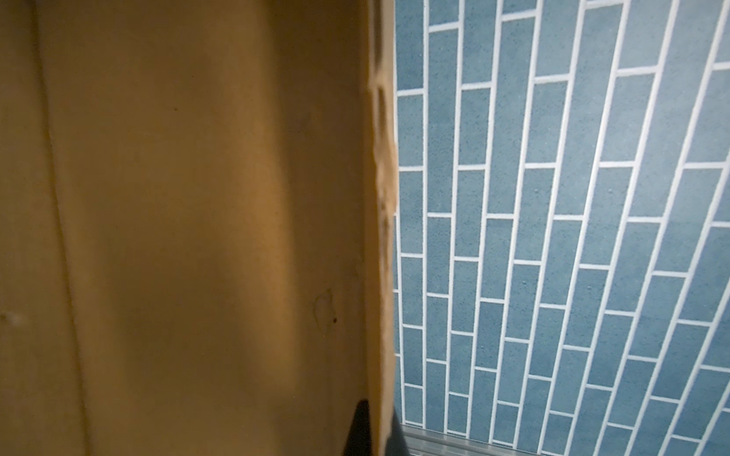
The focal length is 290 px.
Give me the range from the camera to the point at (383,448). Answer in m. Answer: Around 0.068 m.
depth from camera for the point at (574,355)
Answer in m. Answer: 0.432 m from the camera.
What's the range from the camera to the point at (614,123)? Answer in m. Answer: 0.340 m.
farther from camera: the point at (461,110) or the point at (457,311)? Answer: I'd go with the point at (457,311).
What's the depth to the point at (589,223)? Answer in m. Answer: 0.376 m from the camera.
What is the distance between the camera and the point at (680,452)? Answer in m. Answer: 0.422 m, roughly.
Please compute the straight-line distance between the point at (457,311) and the point at (383,448). Answer in m. Answer: roughly 0.435 m
